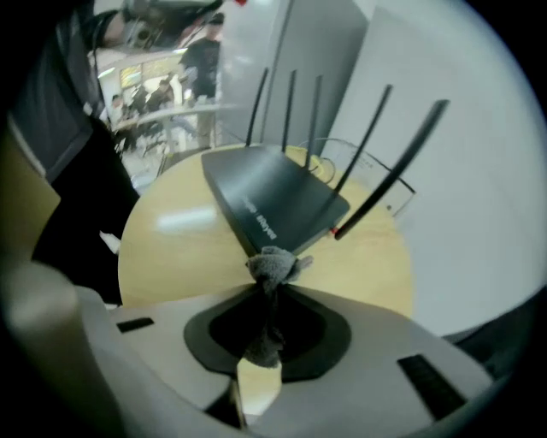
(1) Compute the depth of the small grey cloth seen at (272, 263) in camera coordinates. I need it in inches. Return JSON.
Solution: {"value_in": 4.0}
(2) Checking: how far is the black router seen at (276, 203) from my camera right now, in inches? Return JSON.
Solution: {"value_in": 7.7}
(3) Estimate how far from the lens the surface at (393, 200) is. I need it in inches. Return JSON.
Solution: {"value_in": 12.1}
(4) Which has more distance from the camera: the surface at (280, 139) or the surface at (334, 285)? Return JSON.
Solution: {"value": "surface at (280, 139)"}
